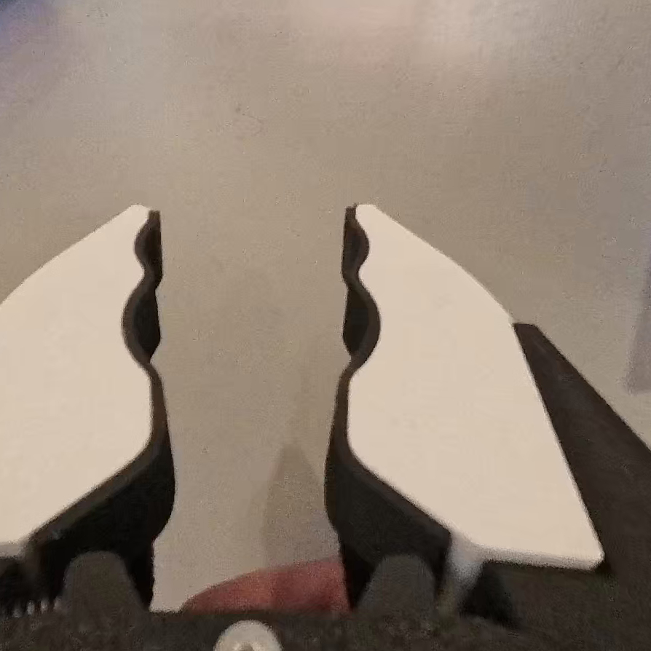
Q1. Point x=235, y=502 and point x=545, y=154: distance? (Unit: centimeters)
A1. The Euclidean distance from point x=235, y=502 to point x=545, y=154 measures 19.8 cm.

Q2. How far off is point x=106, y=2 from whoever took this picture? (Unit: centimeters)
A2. Relative to the camera, point x=106, y=2 sits at a depth of 42.1 cm.

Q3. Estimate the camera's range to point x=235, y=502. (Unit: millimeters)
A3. Point x=235, y=502 is at a depth of 186 mm.

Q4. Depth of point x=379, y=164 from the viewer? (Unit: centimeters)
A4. Point x=379, y=164 has a depth from the camera of 27.4 cm.

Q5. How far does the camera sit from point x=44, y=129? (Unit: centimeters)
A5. From where the picture was taken, point x=44, y=129 is about 32.1 cm away.

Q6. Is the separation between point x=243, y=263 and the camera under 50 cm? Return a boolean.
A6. True

